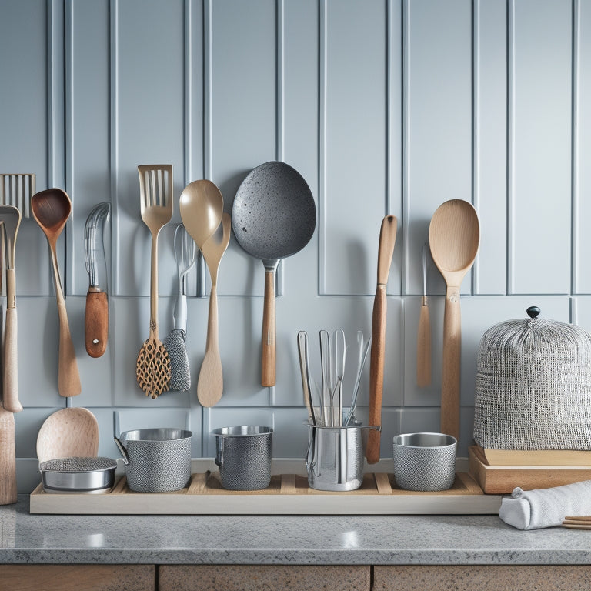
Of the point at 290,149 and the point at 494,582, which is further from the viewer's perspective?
the point at 290,149

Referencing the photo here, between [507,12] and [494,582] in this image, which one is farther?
[507,12]

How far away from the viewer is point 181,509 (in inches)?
42.6

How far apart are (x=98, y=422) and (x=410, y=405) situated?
1.94 feet

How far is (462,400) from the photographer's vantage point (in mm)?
1256

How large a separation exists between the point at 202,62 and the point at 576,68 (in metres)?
0.71

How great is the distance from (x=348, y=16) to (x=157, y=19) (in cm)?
36

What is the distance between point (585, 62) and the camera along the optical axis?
126 cm

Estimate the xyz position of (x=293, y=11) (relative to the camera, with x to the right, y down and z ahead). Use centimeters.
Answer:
(0, -54, 125)

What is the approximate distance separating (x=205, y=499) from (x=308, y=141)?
2.21 ft

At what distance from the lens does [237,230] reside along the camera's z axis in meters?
1.23

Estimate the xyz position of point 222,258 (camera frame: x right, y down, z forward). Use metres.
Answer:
(-0.14, -0.07, 1.25)

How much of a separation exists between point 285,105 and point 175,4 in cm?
28

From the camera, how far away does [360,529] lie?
1.01 m

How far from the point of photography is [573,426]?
3.61 ft

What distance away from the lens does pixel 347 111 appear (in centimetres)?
125

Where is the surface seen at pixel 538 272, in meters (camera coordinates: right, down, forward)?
(0.46, -0.04, 1.26)

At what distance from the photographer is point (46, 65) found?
1.26 metres

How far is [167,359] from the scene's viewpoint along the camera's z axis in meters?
1.22

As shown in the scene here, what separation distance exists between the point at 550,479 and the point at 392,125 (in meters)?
0.69
